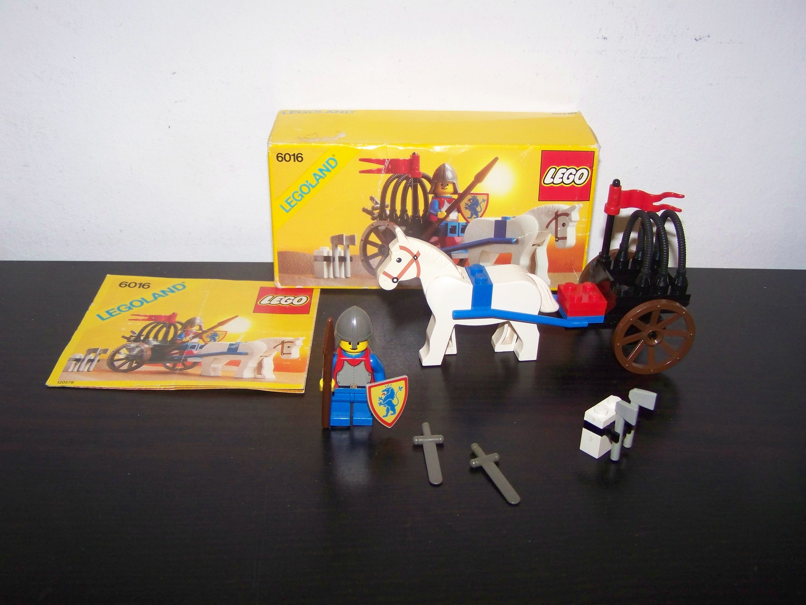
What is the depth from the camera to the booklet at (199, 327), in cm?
37.9
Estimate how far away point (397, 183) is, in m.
0.396
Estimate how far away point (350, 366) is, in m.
0.307
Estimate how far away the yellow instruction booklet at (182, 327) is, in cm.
37.9
